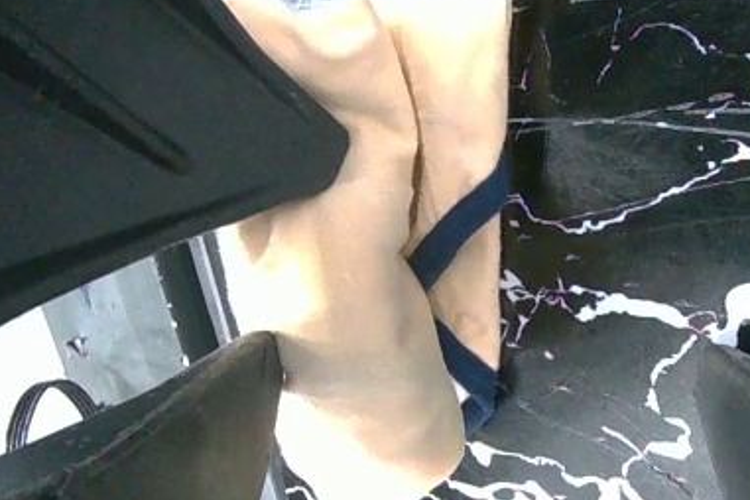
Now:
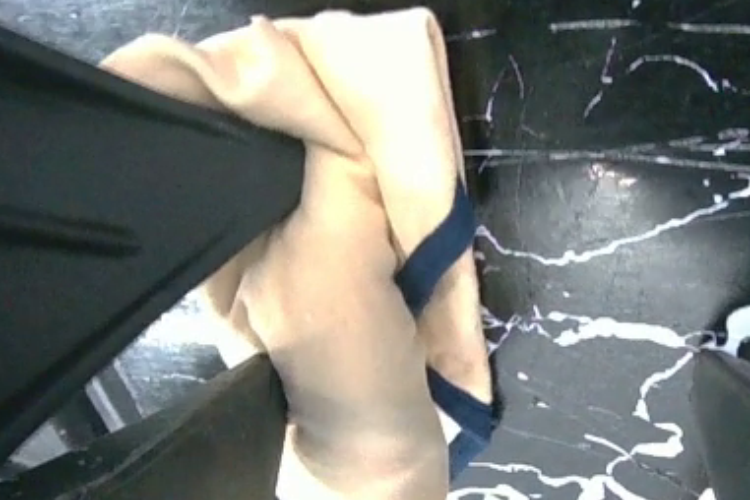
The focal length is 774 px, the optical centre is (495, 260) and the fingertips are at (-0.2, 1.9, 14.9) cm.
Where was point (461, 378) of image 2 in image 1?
[475, 341]
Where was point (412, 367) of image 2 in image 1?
[420, 324]
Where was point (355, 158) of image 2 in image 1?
[405, 124]
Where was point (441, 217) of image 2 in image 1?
[480, 180]
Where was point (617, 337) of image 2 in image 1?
[628, 315]
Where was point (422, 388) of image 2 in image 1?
[431, 346]
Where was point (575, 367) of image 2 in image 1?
[593, 346]
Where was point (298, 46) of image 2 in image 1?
[382, 17]
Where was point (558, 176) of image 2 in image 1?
[576, 142]
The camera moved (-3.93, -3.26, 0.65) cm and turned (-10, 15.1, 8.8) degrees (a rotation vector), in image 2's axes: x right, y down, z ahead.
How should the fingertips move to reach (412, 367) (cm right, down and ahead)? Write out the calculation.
In image 1: (420, 324)
Lens distortion: small
Without the rotation = (420, 324) rotated by (10, -15.1, -8.8) degrees = (205, 216)
Shift in x = 205 - 412 = -207 px
Pixels from centre = 205 - 495 = -290 px
Depth = (focal length · move right - pixels from centre · move ahead) / shift = (774 · (-3.93) - (-290) · 0.65) / (-207) = (-3041.82 - (-188.5)) / (-207) = -2853.32 / (-207) = 13.8 cm
Right of the camera = (x - centre x) · depth / focal length = (412 - 495) · 13.8 / 774 = -1.5 cm
Down from the camera = (y - centre y) · depth / focal length = (367 - 260) · 13.8 / 774 = 1.9 cm
Offset = (right, down, depth) - fingertips = (-1.5, 1.9, 13.8) - (-0.2, 1.9, 14.9) = (-1.3, 0.0, -1.1) cm
Between the fingers? yes
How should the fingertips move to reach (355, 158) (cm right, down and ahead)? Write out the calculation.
In image 1: (405, 124)
Lens distortion: small
Without the rotation = (405, 124) rotated by (10, -15.1, -8.8) degrees = (142, -3)
Shift in x = 142 - 355 = -213 px
Pixels from centre = 142 - 495 = -353 px
Depth = (focal length · move right - pixels from centre · move ahead) / shift = (774 · (-3.93) - (-353) · 0.65) / (-213) = (-3041.82 - (-229.45)) / (-213) = -2812.37 / (-213) = 13.2 cm
Right of the camera = (x - centre x) · depth / focal length = (355 - 495) · 13.2 / 774 = -2.4 cm
Down from the camera = (y - centre y) · depth / focal length = (158 - 260) · 13.2 / 774 = -1.7 cm
Offset = (right, down, depth) - fingertips = (-2.4, -1.7, 13.2) - (-0.2, 1.9, 14.9) = (-2.2, -3.6, -1.7) cm
Between the fingers? no
